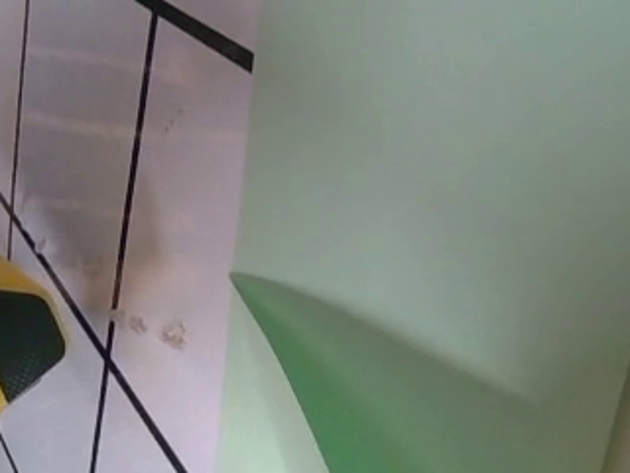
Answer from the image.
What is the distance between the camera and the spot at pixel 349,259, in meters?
Close to 0.132 m.

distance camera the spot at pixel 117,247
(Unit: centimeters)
Looks like 21.9 cm.

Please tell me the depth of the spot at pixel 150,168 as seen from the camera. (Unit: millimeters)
Depth: 198 mm.

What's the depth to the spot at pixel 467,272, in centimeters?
Its depth is about 11.0 cm.

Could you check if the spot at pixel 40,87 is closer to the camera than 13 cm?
nope

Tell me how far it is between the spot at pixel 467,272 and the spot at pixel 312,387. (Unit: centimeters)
I'd say 4.5 cm.

